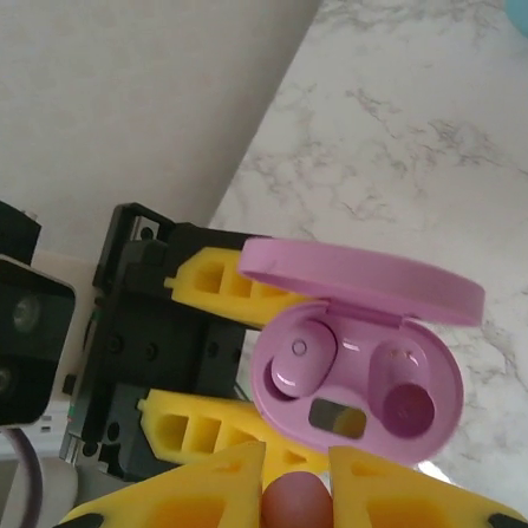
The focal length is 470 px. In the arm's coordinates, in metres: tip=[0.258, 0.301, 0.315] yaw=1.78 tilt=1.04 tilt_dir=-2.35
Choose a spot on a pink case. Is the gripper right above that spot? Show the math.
Pink case: at (393, 371)
Spot straight below the gripper: (297, 464)
Offset right in the image ~ 0.002 m
Offset up in the image ~ 0.022 m
Image right, in the arm's axes = (cos(yaw), sin(yaw)) = (cos(1.78), sin(1.78)) = (-0.208, 0.978)
Image up, in the arm's axes = (-sin(yaw), cos(yaw)) = (-0.978, -0.208)
Move = offset right * image right + offset up * image up = 0.002 * (-0.208, 0.978) + 0.022 * (-0.978, -0.208) = (-0.022, -0.003) m
Goal = tip + move = (0.258, 0.301) + (-0.022, -0.003) = (0.236, 0.298) m
Length of the move = sqrt((-0.022)**2 + (-0.003)**2) = 0.022 m
Lined up (within 0.02 m)? 0.022 >= 0.02, so no
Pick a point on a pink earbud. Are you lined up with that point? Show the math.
Pink earbud: at (301, 363)
Spot straight below the gripper: (297, 464)
Offset right in the image ~ -0.016 m
Offset up in the image ~ 0.025 m
Image right, in the arm's axes = (cos(yaw), sin(yaw)) = (cos(1.78), sin(1.78)) = (-0.208, 0.978)
Image up, in the arm's axes = (-sin(yaw), cos(yaw)) = (-0.978, -0.208)
Move = offset right * image right + offset up * image up = -0.016 * (-0.208, 0.978) + 0.025 * (-0.978, -0.208) = (-0.021, -0.021) m
Goal = tip + move = (0.258, 0.301) + (-0.021, -0.021) = (0.237, 0.280) m
Length of the move = sqrt((-0.021)**2 + (-0.021)**2) = 0.030 m
Lined up (within 0.02 m)? 0.030 >= 0.02, so no
